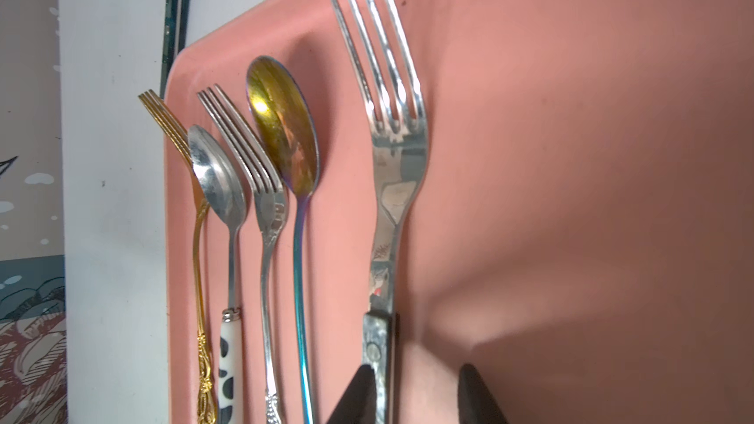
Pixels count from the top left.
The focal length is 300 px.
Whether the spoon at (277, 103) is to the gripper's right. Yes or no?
No.
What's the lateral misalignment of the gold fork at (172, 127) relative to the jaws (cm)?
14.6 left
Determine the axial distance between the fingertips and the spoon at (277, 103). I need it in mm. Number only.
54
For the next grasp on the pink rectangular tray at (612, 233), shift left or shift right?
right
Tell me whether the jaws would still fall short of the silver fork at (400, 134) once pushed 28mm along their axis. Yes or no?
Yes.
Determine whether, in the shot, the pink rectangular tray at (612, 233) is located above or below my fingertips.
Above.
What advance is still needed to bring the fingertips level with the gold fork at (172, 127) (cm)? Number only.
11.5
